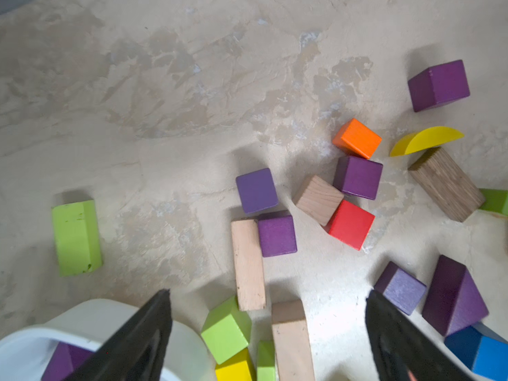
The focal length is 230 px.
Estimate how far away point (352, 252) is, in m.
0.212
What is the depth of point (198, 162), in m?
0.213
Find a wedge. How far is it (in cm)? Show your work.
Pixel: (453, 295)
Edge pixels: (423, 306), (473, 281)
Apparent span = √((473 - 423)² + (306 - 281)²) = 56 px
Actual span ≈ 4.6 cm
Depth = focal length · actual span / apparent span = 230 · 4.6 / 56 = 18.9 cm
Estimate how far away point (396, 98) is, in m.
0.210
